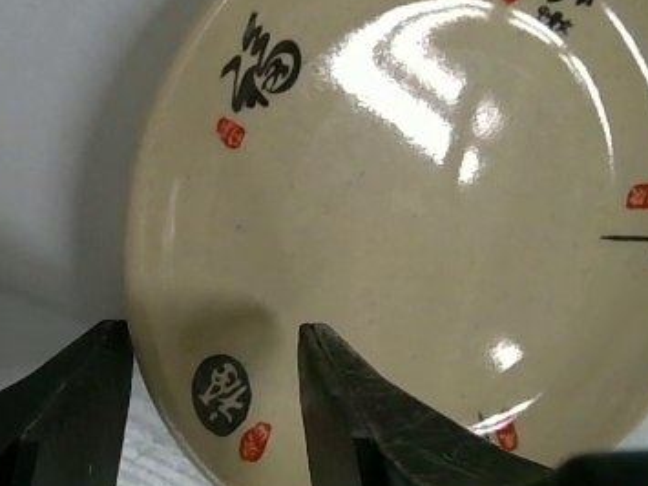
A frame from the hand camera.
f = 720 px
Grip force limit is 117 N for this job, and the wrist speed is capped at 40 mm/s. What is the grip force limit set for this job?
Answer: The grip force limit is 117 N.
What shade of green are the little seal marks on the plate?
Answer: They're red, not green
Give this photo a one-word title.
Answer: Tableware
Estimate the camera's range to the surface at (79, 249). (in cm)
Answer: 14.0
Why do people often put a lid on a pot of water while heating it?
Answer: A lid keeps the heat in, so the water boils sooner.
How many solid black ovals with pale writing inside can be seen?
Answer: Just one
